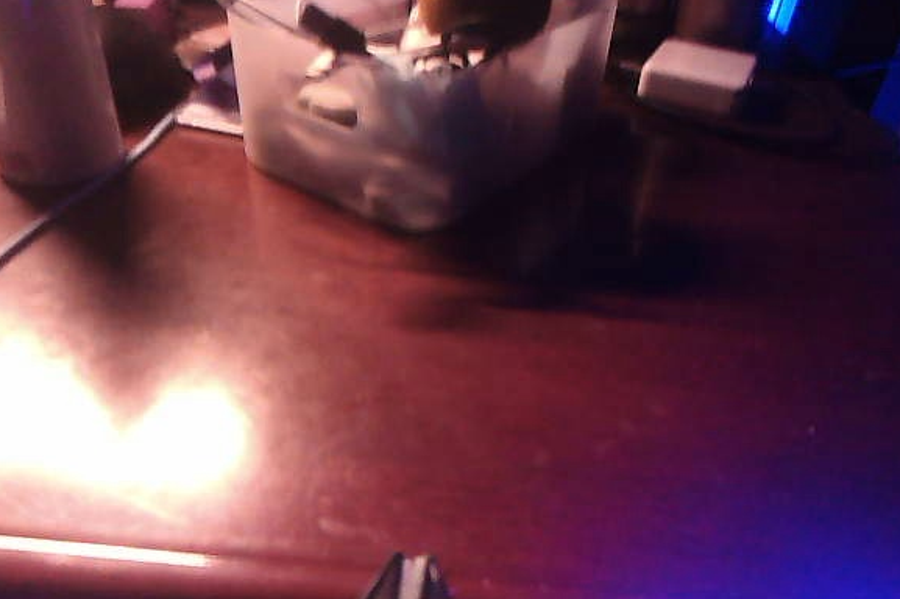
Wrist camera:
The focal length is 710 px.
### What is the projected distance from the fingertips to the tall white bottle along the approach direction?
Estimated 292 mm.

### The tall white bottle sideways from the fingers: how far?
212 mm left, more or less.

